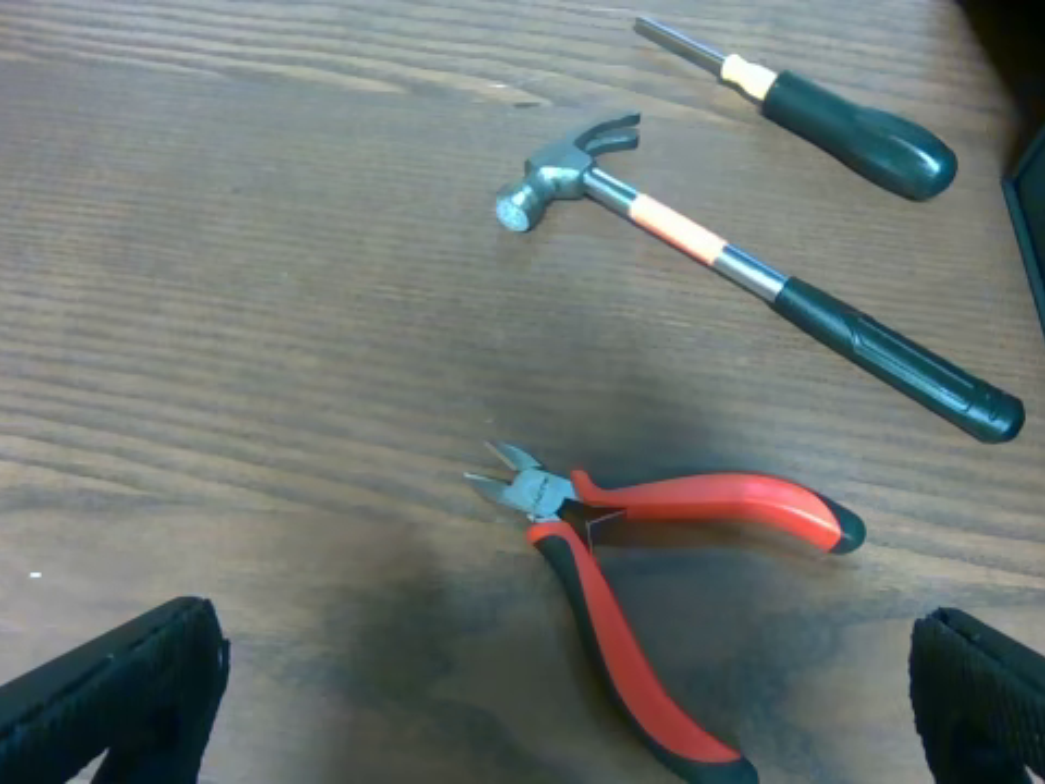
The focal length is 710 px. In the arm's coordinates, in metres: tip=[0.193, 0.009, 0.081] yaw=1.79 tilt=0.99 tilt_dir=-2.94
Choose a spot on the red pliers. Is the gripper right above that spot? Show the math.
Red pliers: pixel (675, 512)
Going straight down, the gripper lands at: (558, 719)
Gap right in the image ≈ 0.031 m
Gap up in the image ≈ 0.052 m
Image right, in the arm's axes = (cos(yaw), sin(yaw)) = (cos(1.79), sin(1.79)) = (-0.217, 0.976)
Image up, in the arm's axes = (-sin(yaw), cos(yaw)) = (-0.976, -0.217)
Move = gap right × image right + gap up × image up = 0.031 × (-0.217, 0.976) + 0.052 × (-0.976, -0.217) = (-0.057, 0.019) m
Target = tip + move = (0.193, 0.009) + (-0.057, 0.019) = (0.136, 0.028) m
Length of the move = √((-0.057)² + 0.019²) = 0.060 m
Lined up (within 0.02 m)? 0.060 ≥ 0.02, so no
